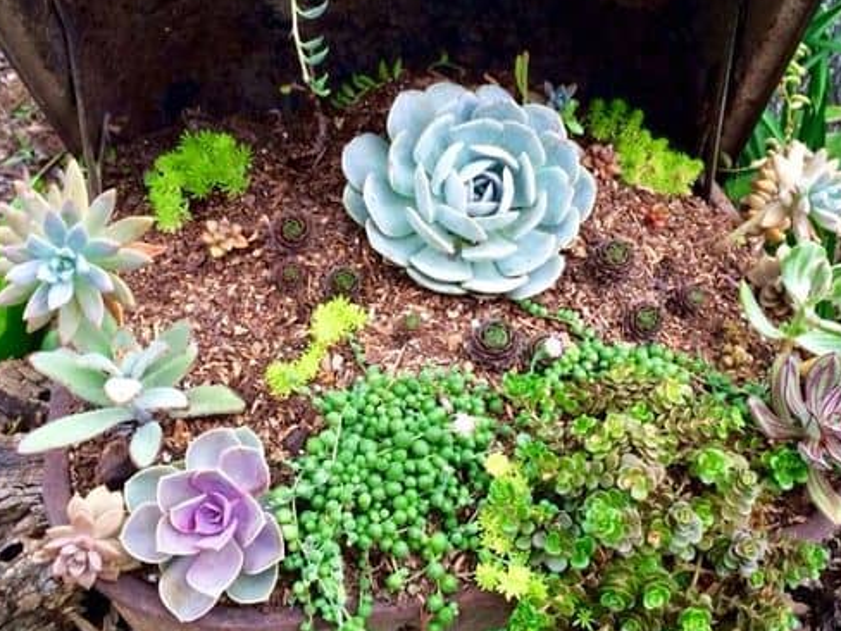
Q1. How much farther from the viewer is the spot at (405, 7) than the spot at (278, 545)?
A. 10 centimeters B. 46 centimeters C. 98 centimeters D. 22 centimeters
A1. D

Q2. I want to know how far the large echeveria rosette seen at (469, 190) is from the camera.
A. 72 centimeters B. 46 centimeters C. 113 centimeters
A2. A

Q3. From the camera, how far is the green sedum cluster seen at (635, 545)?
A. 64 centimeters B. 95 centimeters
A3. A

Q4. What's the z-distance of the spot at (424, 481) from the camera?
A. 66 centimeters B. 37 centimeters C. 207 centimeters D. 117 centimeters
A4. A

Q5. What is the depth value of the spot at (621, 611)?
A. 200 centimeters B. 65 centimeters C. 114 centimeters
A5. B

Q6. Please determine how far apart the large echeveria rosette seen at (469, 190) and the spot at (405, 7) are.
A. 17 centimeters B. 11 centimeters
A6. A

